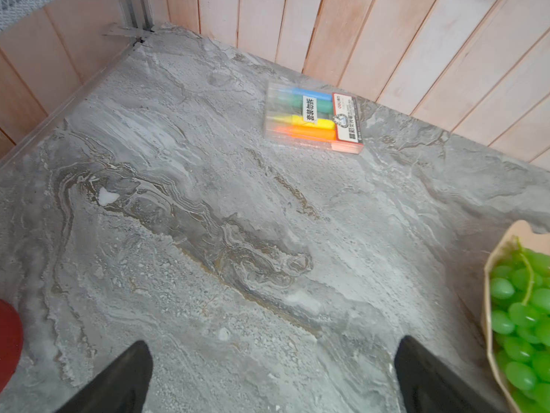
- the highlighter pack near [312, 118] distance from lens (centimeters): 34.0
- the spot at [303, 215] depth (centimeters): 28.9
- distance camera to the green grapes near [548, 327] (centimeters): 19.2
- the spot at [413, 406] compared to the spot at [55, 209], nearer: spot at [413, 406]
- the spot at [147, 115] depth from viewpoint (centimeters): 31.6
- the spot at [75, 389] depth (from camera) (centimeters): 18.8
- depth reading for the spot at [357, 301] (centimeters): 25.5
